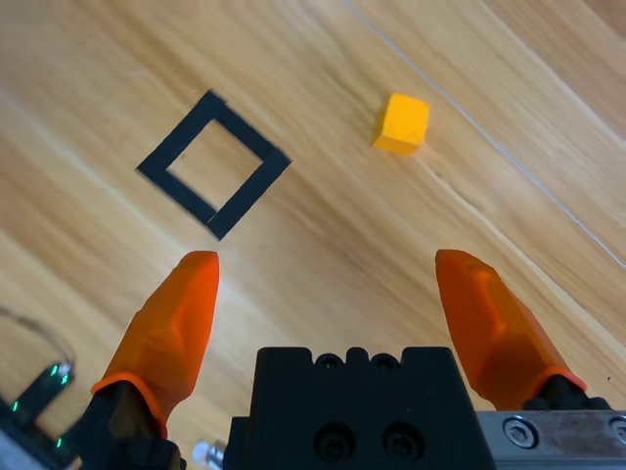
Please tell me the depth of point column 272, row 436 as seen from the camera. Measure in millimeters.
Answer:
About 65 millimeters from the camera.
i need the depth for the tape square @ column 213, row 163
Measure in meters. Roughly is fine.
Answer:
0.36 meters or so.
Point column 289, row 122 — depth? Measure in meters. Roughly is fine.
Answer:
The camera is 0.37 meters from point column 289, row 122.
